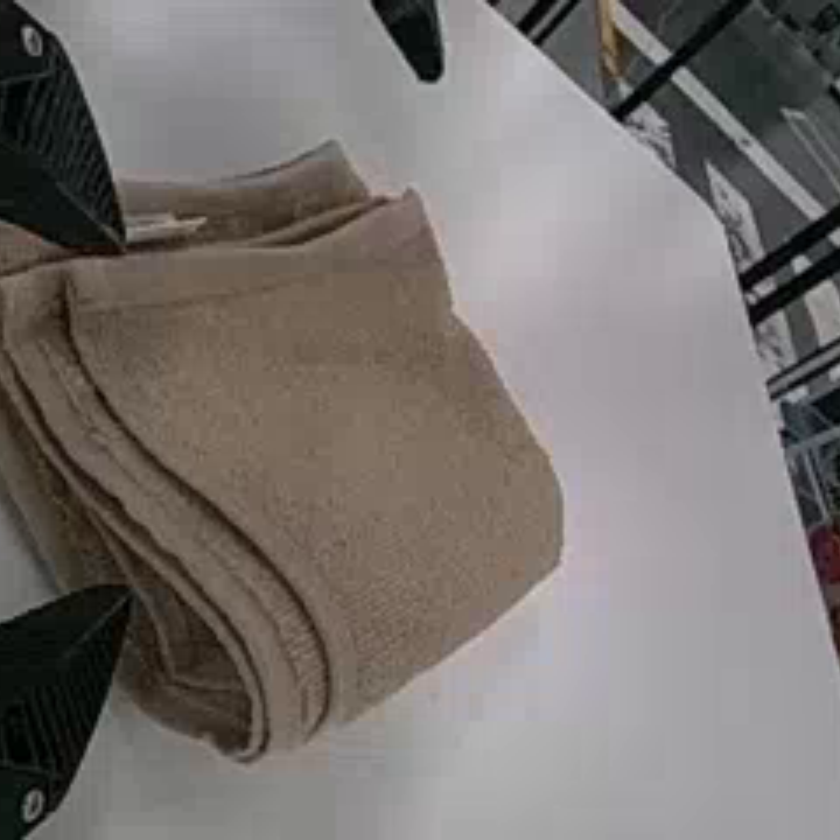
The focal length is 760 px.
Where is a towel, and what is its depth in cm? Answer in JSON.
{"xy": [267, 460], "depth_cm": 24.0}
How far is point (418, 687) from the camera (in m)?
0.277
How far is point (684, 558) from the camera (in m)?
0.435
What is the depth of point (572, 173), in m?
0.631
